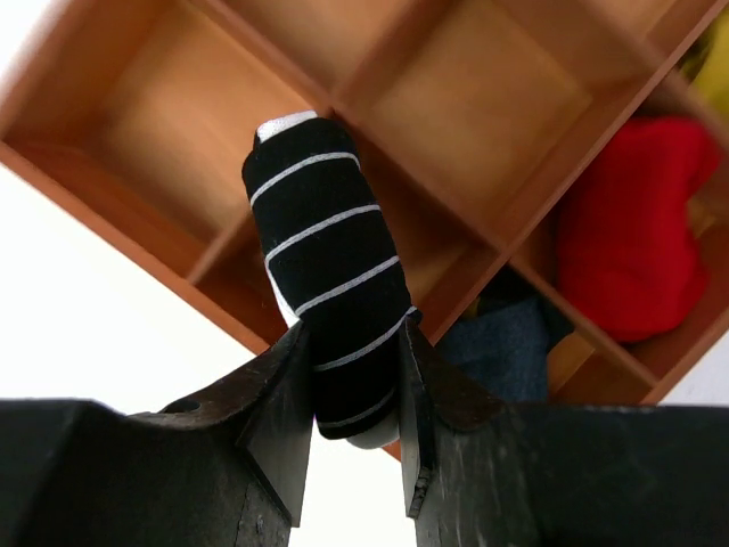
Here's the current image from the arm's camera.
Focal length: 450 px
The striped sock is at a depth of 4.9 in.
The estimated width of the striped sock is 1.5 in.
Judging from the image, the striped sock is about 4.0 in long.
